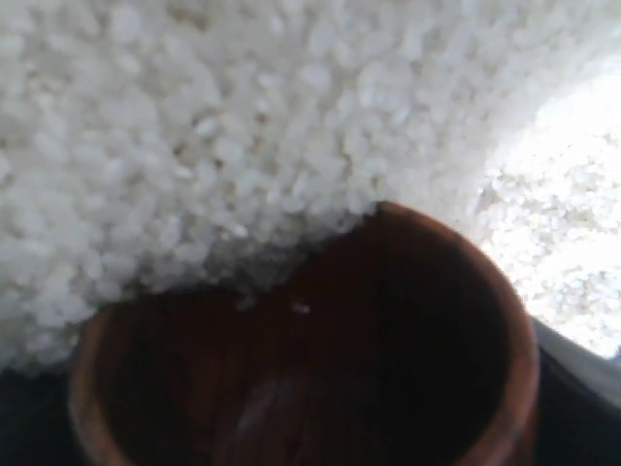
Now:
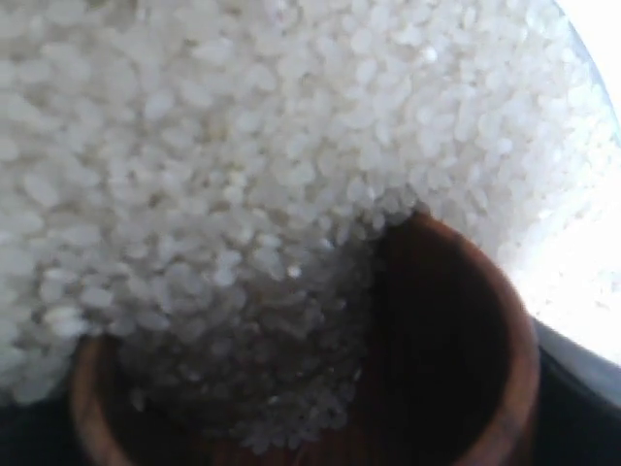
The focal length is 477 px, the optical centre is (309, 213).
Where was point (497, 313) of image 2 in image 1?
on the gripper
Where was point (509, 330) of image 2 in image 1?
on the gripper
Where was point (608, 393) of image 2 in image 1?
on the gripper
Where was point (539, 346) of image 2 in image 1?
on the gripper
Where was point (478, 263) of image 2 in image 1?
on the gripper
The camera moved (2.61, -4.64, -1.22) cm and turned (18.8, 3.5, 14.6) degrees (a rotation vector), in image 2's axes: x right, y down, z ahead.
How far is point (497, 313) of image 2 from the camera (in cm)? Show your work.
Same point in image 1: it moves with the camera, so can't triangulate
Depth ≈ 8.3 cm
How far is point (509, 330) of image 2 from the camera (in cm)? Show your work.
Same point in image 1: it moves with the camera, so can't triangulate
Depth ≈ 7.9 cm
